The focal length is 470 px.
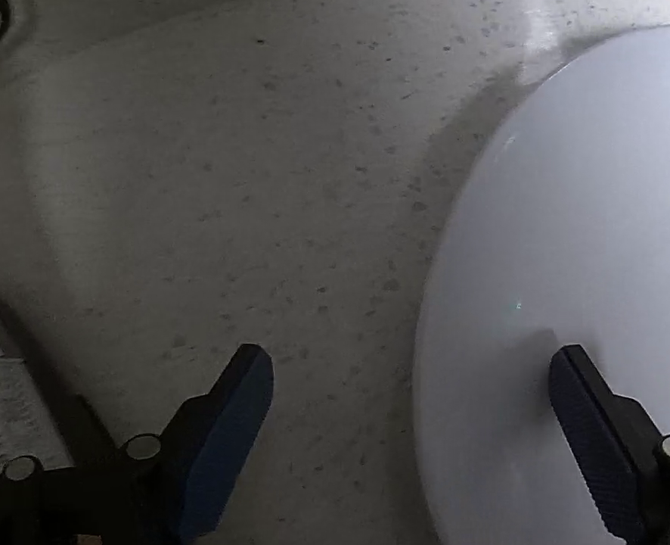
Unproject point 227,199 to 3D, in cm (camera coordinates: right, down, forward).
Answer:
(-2.7, -1.8, 11.6)

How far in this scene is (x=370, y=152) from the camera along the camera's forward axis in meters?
0.111

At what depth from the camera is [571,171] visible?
0.093 m

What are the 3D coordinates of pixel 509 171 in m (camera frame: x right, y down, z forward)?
(0.038, -0.022, 0.095)

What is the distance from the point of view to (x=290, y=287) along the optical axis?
0.361 feet

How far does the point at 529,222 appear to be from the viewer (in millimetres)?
94

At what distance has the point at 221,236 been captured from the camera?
11.5 cm

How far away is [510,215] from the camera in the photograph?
3.72 inches

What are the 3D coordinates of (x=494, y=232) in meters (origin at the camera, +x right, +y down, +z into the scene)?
(0.033, -0.008, 0.095)

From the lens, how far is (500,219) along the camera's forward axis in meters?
0.095

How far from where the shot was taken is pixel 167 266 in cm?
11.6

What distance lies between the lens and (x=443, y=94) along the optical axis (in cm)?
11.0
